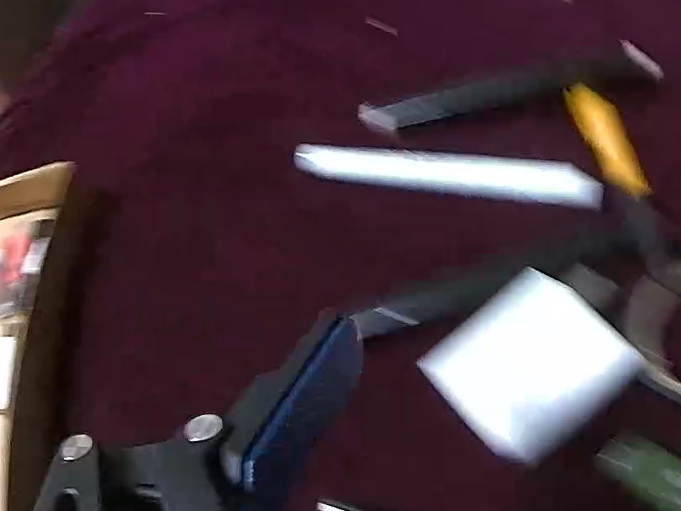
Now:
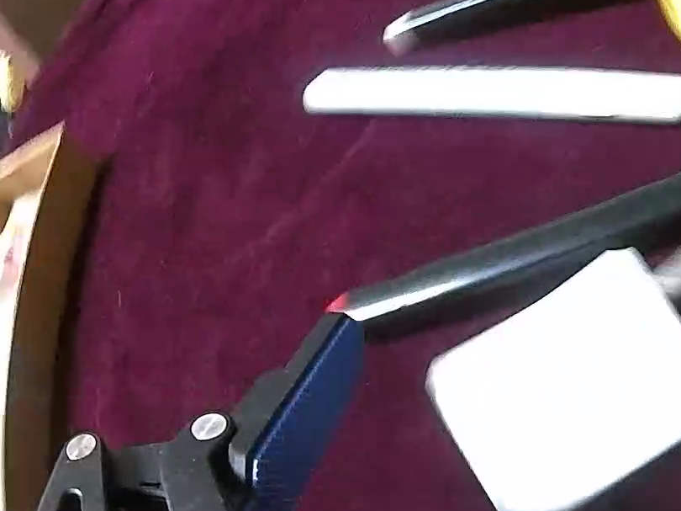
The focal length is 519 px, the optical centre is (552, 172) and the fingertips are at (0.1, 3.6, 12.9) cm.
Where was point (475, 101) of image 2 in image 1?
[436, 178]
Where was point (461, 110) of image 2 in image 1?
[424, 183]
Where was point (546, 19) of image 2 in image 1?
[495, 119]
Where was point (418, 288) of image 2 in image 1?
[396, 307]
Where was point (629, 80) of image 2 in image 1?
[555, 169]
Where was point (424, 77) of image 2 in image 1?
[397, 156]
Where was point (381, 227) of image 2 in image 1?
[357, 269]
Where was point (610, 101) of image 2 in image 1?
[540, 185]
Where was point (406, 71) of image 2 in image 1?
[383, 150]
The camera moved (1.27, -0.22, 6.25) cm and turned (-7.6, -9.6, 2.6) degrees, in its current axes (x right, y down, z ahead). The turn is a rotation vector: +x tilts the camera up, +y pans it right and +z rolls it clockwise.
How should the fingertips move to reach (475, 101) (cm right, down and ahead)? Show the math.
In image 1: (436, 178)
Lens distortion: small
Corrected for the turn = (436, 178) rotated by (7.6, 9.6, -2.6) degrees = (523, 113)
Parallax in x = 523 - 475 = 48 px
Pixels from centre = 523 - 552 = -29 px
Depth = (focal length * move right - pixels from centre * move ahead) / parallax = (519 * 1.27 - (-29) * 6.25) / 48 = (659.13 - (-181.25)) / 48 = 840.38 / 48 = 17.5 cm
Right of the camera = (x - centre x) * depth / focal length = (475 - 552) * 17.5 / 519 = -2.6 cm
Down from the camera = (y - centre y) * depth / focal length = (101 - 172) * 17.5 / 519 = -2.4 cm
Offset = (right, down, depth) - fingertips = (-2.6, -2.4, 17.5) - (0.1, 3.6, 12.9) = (-2.7, -6.0, 4.6) cm
Is that point where the fingertips would close? no
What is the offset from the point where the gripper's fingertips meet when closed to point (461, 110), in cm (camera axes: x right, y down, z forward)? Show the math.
In image 1: (424, 183)
Lens distortion: small
Corrected for the turn = (424, 183) rotated by (7.6, 9.6, -2.6) degrees = (512, 118)
Parallax in x = 512 - 461 = 51 px
Pixels from centre = 512 - 552 = -40 px
Depth = (focal length * move right - pixels from centre * move ahead) / parallax = (519 * 1.27 - (-40) * 6.25) / 51 = (659.13 - (-250)) / 51 = 909.13 / 51 = 17.8 cm
Right of the camera = (x - centre x) * depth / focal length = (461 - 552) * 17.8 / 519 = -3.1 cm
Down from the camera = (y - centre y) * depth / focal length = (110 - 172) * 17.8 / 519 = -2.1 cm
Offset = (right, down, depth) - fingertips = (-3.1, -2.1, 17.8) - (0.1, 3.6, 12.9) = (-3.2, -5.7, 4.9) cm
Is that point where the fingertips would close? no
